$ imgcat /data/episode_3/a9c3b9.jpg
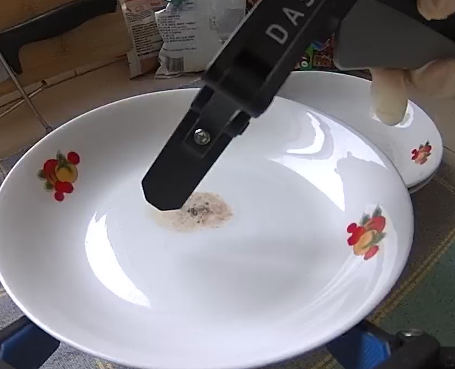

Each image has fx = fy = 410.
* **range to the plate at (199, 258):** 17 cm
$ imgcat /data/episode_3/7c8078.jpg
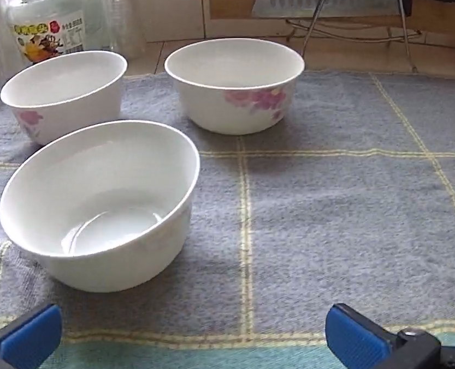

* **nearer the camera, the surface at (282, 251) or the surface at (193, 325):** The surface at (193, 325)
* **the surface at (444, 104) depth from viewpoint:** 40 cm
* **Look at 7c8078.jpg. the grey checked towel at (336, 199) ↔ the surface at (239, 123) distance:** 9 cm
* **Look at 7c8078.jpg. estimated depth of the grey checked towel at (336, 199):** 29 cm
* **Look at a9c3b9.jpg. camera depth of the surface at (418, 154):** 31 cm
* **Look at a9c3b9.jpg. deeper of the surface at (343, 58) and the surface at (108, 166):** The surface at (108, 166)
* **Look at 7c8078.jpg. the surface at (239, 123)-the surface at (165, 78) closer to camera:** The surface at (239, 123)
